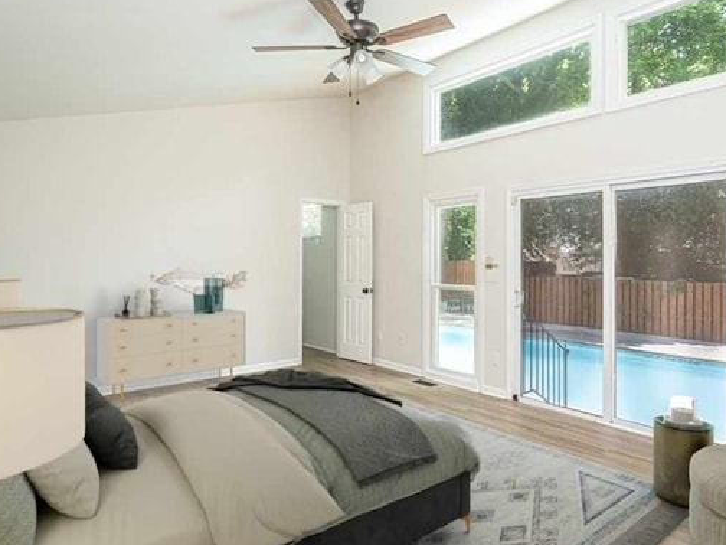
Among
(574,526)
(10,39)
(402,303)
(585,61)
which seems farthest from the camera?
(402,303)

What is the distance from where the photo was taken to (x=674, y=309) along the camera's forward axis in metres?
3.64

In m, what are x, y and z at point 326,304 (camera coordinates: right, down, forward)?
(-0.54, 0.48, 7.69)

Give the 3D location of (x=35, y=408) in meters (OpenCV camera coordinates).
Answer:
(-0.54, 0.23, 0.89)

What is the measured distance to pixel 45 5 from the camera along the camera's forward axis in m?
2.76

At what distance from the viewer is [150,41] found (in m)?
3.51

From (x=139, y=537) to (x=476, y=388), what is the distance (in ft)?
13.0

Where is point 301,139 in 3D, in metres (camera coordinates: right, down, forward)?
(-0.77, -1.70, 6.50)

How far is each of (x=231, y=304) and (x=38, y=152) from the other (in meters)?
2.39

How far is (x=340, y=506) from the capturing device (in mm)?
1978

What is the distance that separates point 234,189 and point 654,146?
14.4ft

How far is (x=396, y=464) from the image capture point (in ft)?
7.12

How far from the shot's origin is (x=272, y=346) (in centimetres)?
634

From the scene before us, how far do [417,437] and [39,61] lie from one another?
11.3 feet

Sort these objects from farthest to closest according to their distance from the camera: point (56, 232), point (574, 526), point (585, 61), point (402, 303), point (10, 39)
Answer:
point (402, 303) → point (56, 232) → point (585, 61) → point (10, 39) → point (574, 526)

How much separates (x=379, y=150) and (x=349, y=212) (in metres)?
0.92

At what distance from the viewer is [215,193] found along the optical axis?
591 cm

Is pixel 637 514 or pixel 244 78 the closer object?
pixel 637 514

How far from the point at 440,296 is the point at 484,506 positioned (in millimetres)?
3111

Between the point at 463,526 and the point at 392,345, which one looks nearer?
the point at 463,526

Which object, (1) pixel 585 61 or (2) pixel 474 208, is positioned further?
(2) pixel 474 208

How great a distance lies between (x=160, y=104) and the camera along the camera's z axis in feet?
17.4

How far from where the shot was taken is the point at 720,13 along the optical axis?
3426 millimetres
